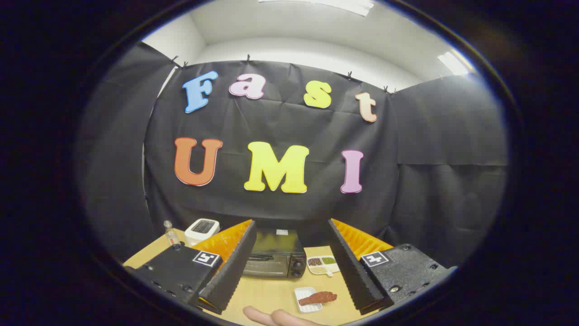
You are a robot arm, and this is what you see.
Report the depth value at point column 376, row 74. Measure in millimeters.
Approximately 1037mm.

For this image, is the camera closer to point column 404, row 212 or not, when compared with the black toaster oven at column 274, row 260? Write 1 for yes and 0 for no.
0

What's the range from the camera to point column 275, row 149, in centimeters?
80.0cm from the camera.

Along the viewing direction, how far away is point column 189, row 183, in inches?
Depth: 26.4in.

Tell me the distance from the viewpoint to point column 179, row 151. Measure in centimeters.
Maybe 66.2cm.

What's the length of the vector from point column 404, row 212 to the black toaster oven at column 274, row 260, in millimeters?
My estimate is 955mm.

